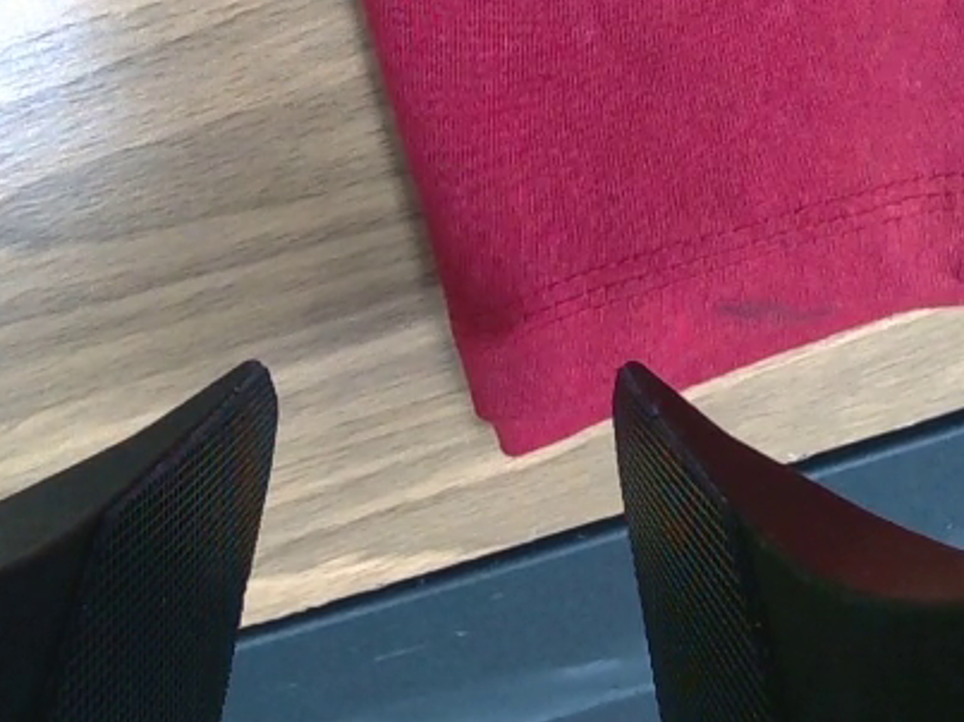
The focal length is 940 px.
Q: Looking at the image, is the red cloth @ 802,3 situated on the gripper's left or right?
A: right
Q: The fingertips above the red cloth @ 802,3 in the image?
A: no
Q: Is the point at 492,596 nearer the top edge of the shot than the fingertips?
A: no
